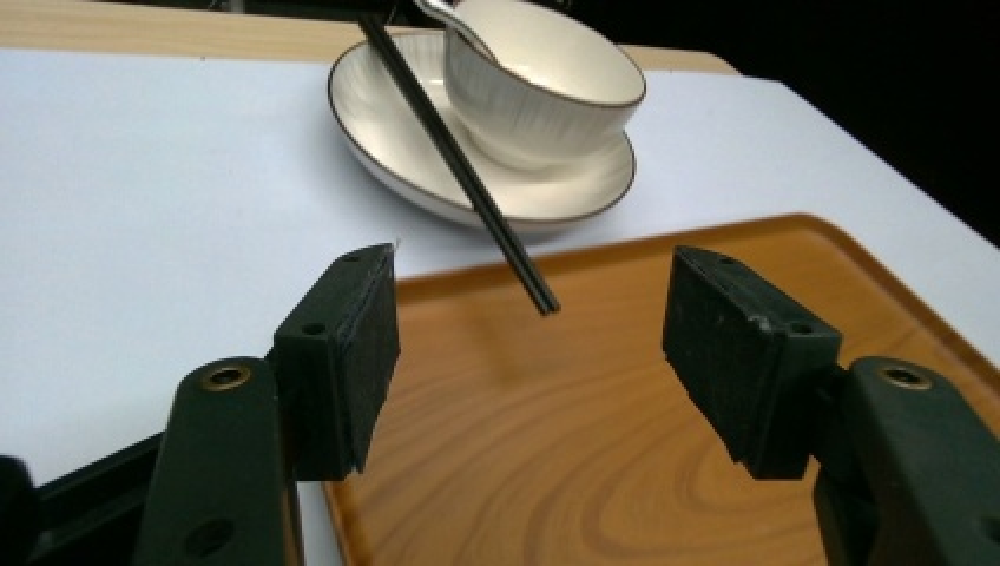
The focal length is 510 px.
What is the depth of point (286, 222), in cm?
23.8
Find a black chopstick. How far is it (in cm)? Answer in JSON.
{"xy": [536, 288], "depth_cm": 21.1}
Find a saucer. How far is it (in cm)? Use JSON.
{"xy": [553, 196], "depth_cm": 30.0}
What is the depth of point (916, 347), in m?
0.32
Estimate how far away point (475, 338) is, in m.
0.22
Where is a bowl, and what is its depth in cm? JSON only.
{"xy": [545, 100], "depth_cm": 24.1}
